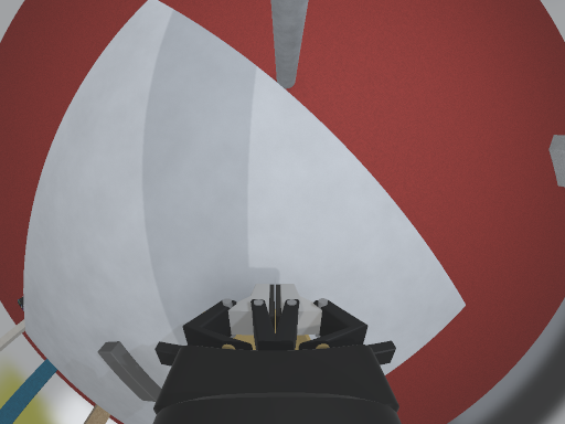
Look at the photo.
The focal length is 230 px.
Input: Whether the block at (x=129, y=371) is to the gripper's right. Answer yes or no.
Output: no
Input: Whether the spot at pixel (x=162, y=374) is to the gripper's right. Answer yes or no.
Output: no
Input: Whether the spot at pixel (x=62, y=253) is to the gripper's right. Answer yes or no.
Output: no
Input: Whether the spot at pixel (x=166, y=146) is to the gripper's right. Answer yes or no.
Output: no
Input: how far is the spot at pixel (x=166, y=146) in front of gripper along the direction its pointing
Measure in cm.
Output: About 7.3 cm.
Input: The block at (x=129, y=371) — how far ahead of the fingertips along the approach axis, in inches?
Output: 2.1 in more.
